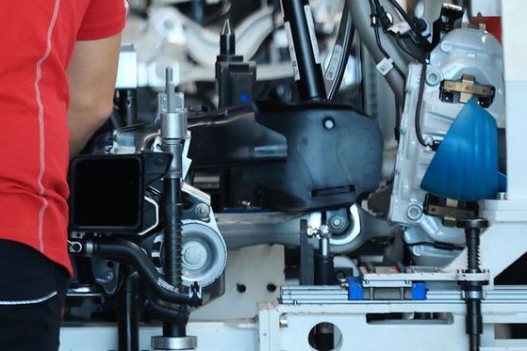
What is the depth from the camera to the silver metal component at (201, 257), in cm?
726.6
